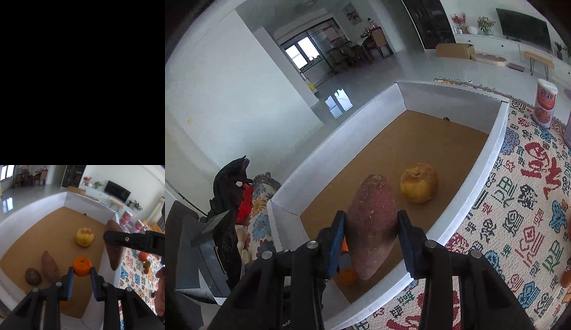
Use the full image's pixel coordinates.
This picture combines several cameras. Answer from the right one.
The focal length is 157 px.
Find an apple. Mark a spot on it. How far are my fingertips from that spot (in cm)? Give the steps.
Where the fingertips would meet: at (371, 217), depth ≈ 12.9 cm
Apple: at (419, 182), depth ≈ 22.6 cm
Forward = object depth − fingertip depth = 22.6 − 12.9 = 9.7 cm
Right of the fingertips ≈ 7.2 cm
Down from the fingertips ≈ -2.4 cm
Distance = √(forward² + right² + down²) = √(9.7² + 7.2² + (-2.4)²) = 12.3 cm
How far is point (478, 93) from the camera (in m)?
0.217
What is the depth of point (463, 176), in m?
0.248
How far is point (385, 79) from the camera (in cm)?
211.6
